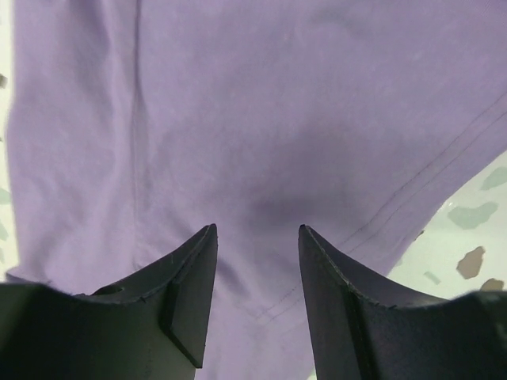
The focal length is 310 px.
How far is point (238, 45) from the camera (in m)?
0.151
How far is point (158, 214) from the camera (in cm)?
19.6
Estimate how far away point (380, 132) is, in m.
0.154
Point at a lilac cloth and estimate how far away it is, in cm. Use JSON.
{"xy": [259, 118], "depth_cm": 16.2}
